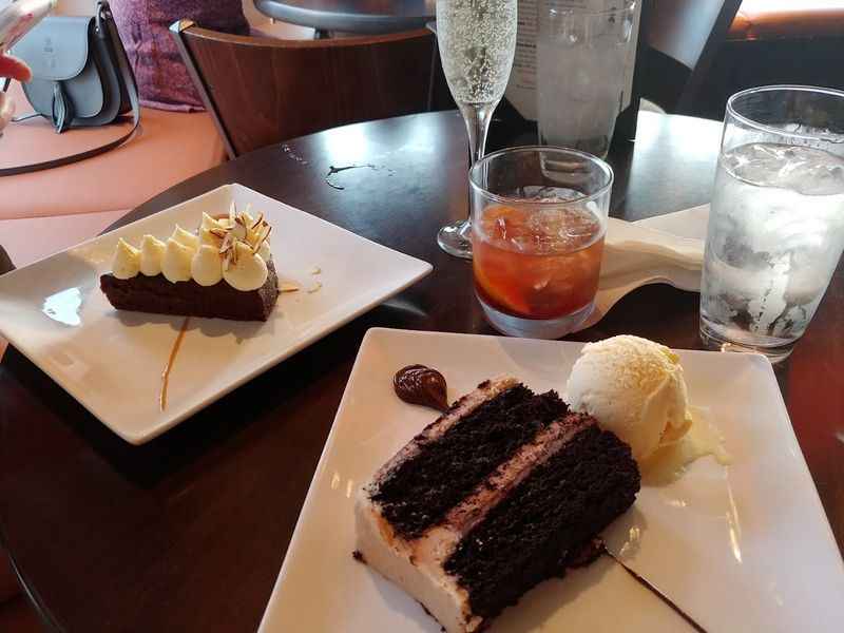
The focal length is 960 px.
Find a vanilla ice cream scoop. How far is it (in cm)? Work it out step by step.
Pixel: (631, 391)
Edges: (580, 353), (685, 432)
Size in the image = sqrt((685 - 580)^2 + (432 - 353)^2) = 131 px
Real size: about 6.1 cm
Distance from the camera = focal length * real size / size in the image = 960 * 6.1 / 131 = 44.7 cm
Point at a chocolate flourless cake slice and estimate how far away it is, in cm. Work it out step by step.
Pixel: (192, 298)
Edges: (101, 289), (274, 302)
Size in the image = sqrt((274 - 101)^2 + (302 - 289)^2) = 173 px
Real size: about 10.2 cm
Distance from the camera = focal length * real size / size in the image = 960 * 10.2 / 173 = 56.6 cm
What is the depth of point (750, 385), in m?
0.470
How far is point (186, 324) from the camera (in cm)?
56.1
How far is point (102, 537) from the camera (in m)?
0.431
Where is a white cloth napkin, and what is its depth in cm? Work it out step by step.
Pixel: (651, 255)
Edges: (579, 328), (708, 218)
Size in the image = sqrt((708 - 579)^2 + (328 - 218)^2) = 170 px
Real size: about 9.6 cm
Distance from the camera = focal length * real size / size in the image = 960 * 9.6 / 170 = 54.2 cm
